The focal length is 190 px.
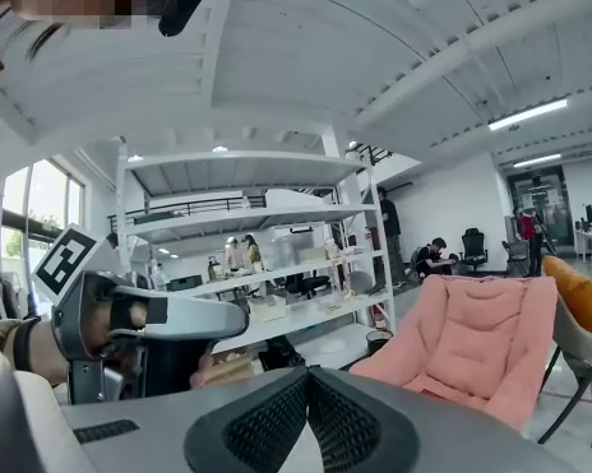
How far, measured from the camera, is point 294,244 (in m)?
1.378

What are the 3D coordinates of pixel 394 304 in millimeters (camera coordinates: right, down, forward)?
(1455, 962, 2485)

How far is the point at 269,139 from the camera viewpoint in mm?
3410

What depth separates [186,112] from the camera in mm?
1730

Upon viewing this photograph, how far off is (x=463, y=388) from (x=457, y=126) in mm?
3977

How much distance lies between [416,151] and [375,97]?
172.0cm

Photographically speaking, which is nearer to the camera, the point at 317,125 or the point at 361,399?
the point at 361,399

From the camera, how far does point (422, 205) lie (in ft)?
14.780

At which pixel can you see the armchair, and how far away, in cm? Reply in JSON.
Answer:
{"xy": [482, 342], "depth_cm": 51.8}

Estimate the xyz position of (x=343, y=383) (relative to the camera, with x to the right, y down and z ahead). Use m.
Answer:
(0.024, 0.075, 0.079)

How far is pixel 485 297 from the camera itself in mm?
582

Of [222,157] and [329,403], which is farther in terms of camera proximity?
[222,157]

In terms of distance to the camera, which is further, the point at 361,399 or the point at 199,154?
the point at 199,154

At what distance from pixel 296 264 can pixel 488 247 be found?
14.794 feet

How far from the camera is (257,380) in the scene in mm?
83

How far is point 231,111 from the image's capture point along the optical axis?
1.872m

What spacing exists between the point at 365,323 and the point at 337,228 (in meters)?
1.174

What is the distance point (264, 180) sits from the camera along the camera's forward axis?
185.6cm
